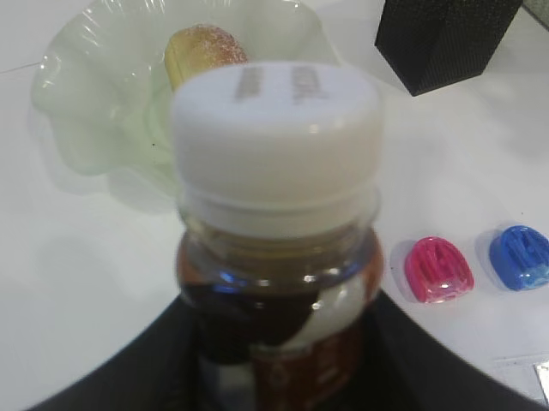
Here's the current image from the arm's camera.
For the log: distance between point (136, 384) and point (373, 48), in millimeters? It comes to 394 mm.
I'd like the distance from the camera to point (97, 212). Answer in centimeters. About 31.1 cm.
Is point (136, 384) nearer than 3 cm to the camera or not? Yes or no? no
